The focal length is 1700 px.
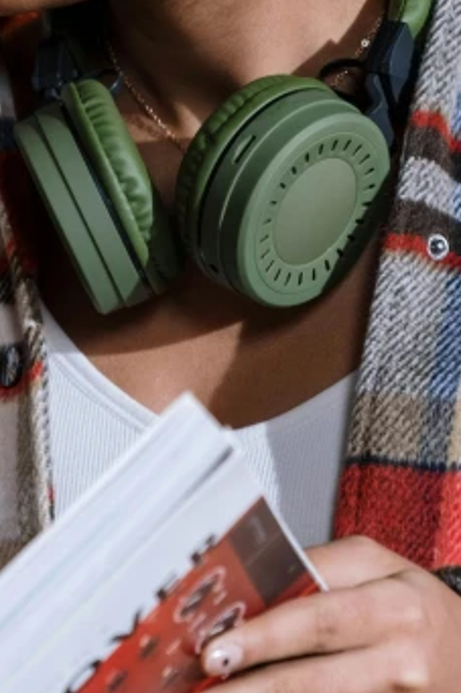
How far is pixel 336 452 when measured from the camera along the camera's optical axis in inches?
38.0

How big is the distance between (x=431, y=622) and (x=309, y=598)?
7 centimetres

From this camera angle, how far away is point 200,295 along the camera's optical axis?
1.04 m

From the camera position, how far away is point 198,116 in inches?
42.0

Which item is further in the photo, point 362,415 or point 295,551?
point 362,415

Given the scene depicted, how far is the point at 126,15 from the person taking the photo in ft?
3.44

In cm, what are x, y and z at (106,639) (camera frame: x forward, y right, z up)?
(62, -4, -11)

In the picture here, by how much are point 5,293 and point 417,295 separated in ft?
0.87

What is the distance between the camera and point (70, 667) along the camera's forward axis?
0.61 m

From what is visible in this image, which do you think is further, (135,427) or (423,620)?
(135,427)

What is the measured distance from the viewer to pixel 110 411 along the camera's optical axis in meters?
1.01

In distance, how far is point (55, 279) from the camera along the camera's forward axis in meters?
1.08

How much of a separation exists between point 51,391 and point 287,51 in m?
0.25

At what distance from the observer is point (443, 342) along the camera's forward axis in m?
0.95

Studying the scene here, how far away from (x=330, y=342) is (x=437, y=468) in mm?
109

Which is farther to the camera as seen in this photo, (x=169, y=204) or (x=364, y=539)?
(x=169, y=204)

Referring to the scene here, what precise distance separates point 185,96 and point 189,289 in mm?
123

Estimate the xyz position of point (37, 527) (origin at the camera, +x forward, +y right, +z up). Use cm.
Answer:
(99, -11, -10)

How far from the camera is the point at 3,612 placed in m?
0.58

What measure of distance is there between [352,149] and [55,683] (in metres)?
0.42

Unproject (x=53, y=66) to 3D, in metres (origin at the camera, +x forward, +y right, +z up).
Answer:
(1.07, -0.11, 0.18)
